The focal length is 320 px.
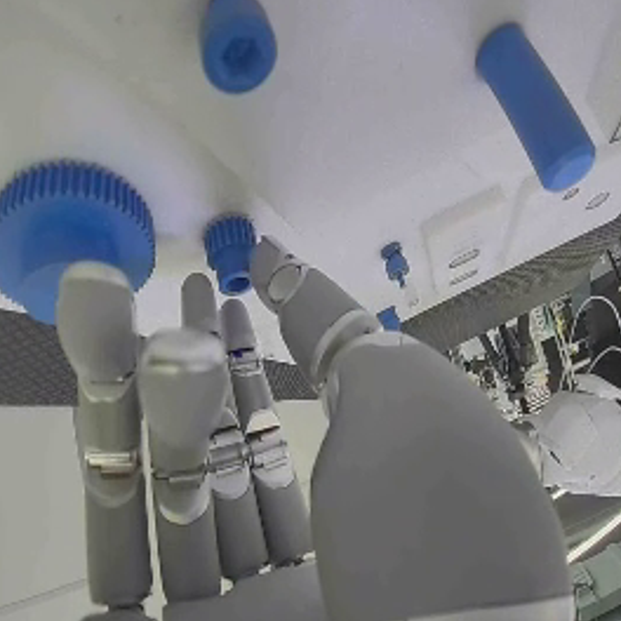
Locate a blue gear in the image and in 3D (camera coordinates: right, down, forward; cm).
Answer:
(71, 229), at (-7.3, -2.3, 8.3)

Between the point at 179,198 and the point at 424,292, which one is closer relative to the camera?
the point at 179,198

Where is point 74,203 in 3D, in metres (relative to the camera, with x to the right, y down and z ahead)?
(-0.068, -0.027, 0.077)

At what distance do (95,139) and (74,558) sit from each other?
1.292 meters

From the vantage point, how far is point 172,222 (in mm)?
114

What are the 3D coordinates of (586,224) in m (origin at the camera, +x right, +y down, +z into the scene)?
(0.246, -0.074, 0.221)

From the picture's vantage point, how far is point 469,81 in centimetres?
8.1

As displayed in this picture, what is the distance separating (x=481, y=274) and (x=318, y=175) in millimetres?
220

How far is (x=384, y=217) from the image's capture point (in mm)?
161

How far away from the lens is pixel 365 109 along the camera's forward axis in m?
0.086

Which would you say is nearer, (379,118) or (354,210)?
(379,118)

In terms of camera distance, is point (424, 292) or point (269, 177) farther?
point (424, 292)

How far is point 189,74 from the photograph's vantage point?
0.065 meters

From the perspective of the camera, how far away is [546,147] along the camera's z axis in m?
0.061

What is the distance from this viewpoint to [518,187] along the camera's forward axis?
15.9 cm

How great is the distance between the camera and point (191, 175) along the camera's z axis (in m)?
0.098

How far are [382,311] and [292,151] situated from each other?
0.646ft
